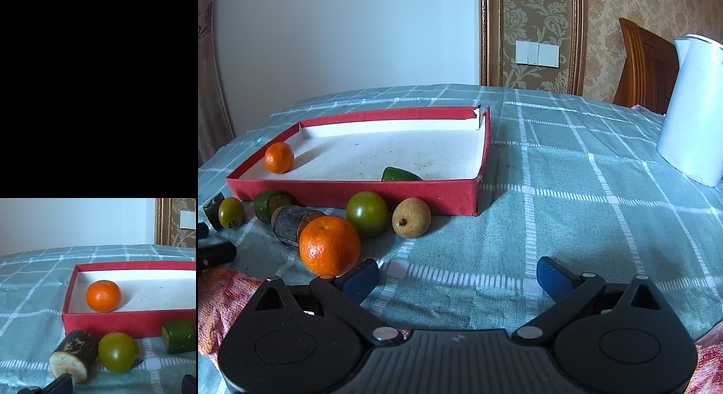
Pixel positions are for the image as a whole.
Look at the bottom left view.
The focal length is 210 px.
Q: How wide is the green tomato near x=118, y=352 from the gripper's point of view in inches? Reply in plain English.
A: Best guess: 1.3 inches.
